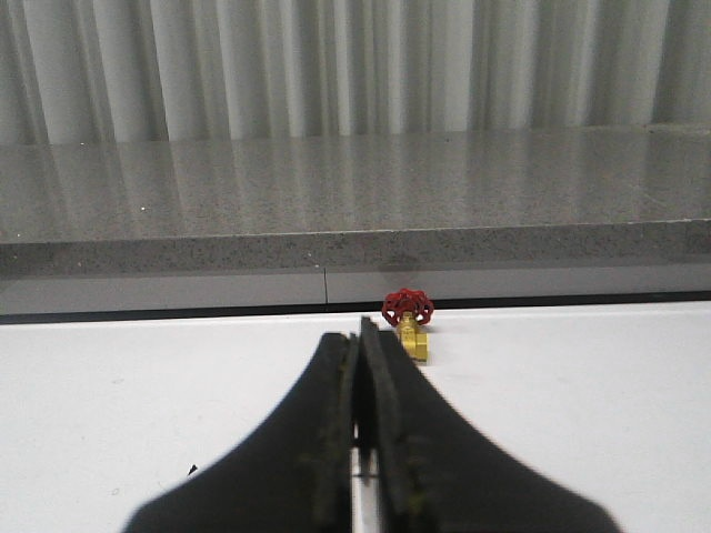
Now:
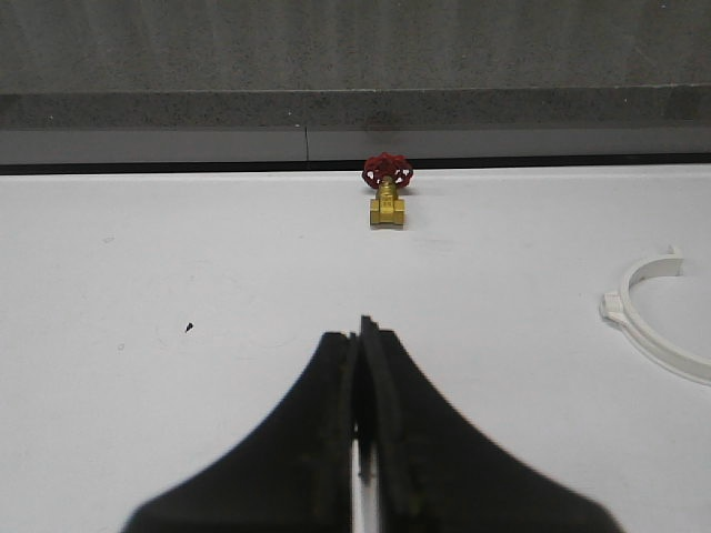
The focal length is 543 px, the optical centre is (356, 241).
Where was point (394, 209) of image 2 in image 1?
[417, 343]
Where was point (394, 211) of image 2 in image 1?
[417, 345]
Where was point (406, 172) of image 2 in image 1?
[426, 309]
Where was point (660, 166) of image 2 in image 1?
[689, 303]
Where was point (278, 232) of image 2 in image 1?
[294, 371]
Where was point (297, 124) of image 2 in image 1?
[316, 265]
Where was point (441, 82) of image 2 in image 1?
[456, 222]
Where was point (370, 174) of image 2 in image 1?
[390, 313]
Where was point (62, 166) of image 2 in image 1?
[83, 313]
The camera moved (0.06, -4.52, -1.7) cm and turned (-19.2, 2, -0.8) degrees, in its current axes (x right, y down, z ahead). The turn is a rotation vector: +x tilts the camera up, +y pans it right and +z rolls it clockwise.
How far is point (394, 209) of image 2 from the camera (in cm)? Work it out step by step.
Same point in image 1: (417, 343)
Lens distortion: small
Without the rotation = (417, 343) rotated by (19.2, -2, 0.8) degrees = (397, 160)
Shift in y = 160 - 209 = -49 px
Pixels from centre = 160 - 241 = -81 px
Depth = (focal length * move down - pixels from centre * move ahead) / shift = (543 * (-4.52) - (-81) * (-1.7)) / (-49) = (-2454.36 - 137.7) / (-49) = -2592.06 / (-49) = 52.9 cm
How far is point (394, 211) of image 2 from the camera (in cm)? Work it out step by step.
Same point in image 1: (417, 345)
Lens distortion: small
Without the rotation = (417, 345) rotated by (19.2, -2, 0.8) degrees = (397, 162)
Shift in y = 162 - 211 = -49 px
Pixels from centre = 162 - 241 = -79 px
Depth = (focal length * move down - pixels from centre * move ahead) / shift = (543 * (-4.52) - (-79) * (-1.7)) / (-49) = (-2454.36 - 134.3) / (-49) = -2588.66 / (-49) = 52.8 cm
